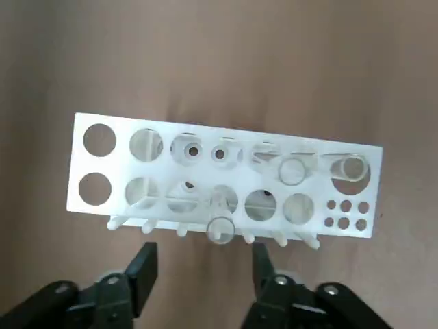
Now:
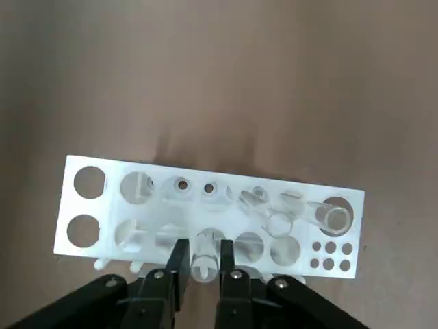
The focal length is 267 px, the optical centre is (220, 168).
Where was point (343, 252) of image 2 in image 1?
[359, 211]
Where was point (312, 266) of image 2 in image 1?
[326, 224]
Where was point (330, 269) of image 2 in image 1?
[345, 227]
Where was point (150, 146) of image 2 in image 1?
[159, 109]
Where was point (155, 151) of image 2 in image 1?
[165, 114]
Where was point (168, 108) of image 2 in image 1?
[176, 69]
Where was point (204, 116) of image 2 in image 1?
[215, 77]
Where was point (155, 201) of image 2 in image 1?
[165, 159]
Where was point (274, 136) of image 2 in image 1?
[288, 96]
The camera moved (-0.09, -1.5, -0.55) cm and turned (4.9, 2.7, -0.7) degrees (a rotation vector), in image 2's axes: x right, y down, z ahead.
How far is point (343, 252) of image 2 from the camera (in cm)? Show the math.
Match in image 1: (359, 211)
Lens distortion: small
With the camera's turn undone = (359, 211) rotated by (-4.9, -2.7, 0.7) degrees = (345, 235)
Disparity in y = 235 - 252 = -17 px
Pixels from centre = 235 - 168 = 67 px
Depth = (focal length · move down - pixels from centre · move ahead) / disparity = (267 · (-1.5) - 67 · (-0.55)) / (-17) = (-400.5 - (-36.85)) / (-17) = -363.65 / (-17) = 21.4 cm
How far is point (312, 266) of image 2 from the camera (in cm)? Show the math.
Match in image 1: (326, 224)
Lens distortion: small
With the camera's turn undone = (326, 224) rotated by (-4.9, -2.7, 0.7) degrees = (313, 248)
Disparity in y = 248 - 266 = -18 px
Pixels from centre = 248 - 168 = 80 px
Depth = (focal length · move down - pixels from centre · move ahead) / disparity = (267 · (-1.5) - 80 · (-0.55)) / (-18) = (-400.5 - (-44)) / (-18) = -356.5 / (-18) = 19.8 cm
